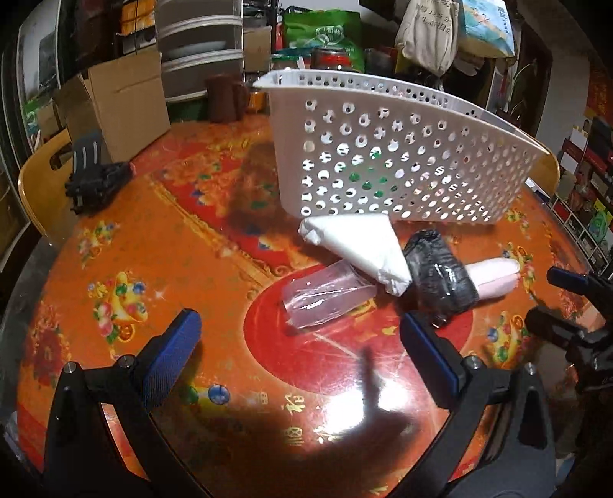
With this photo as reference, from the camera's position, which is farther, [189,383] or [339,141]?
[339,141]

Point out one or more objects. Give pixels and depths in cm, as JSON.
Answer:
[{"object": "white basket", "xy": [399, 153], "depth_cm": 14.8}, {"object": "table", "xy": [161, 245], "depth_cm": 19.5}]

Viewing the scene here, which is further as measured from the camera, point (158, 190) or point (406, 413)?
point (158, 190)

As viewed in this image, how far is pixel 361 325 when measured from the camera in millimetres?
149

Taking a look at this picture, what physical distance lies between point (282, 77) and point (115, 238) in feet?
0.922

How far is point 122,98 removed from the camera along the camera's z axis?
26.1 cm

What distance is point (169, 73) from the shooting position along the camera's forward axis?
0.400 m

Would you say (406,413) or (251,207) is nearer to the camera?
(406,413)

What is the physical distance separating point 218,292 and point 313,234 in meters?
0.085

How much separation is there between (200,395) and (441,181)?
233mm

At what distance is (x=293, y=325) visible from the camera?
0.149 m

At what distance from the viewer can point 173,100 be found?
453mm

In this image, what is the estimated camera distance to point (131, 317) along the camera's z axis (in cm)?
14.1

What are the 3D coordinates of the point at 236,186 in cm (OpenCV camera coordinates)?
(-7.4, -6.5, 26.4)

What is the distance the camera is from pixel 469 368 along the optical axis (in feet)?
0.191

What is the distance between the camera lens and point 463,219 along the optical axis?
0.206m

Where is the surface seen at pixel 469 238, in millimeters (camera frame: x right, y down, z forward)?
(187, -4, 211)

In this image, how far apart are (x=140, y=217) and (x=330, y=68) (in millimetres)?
571
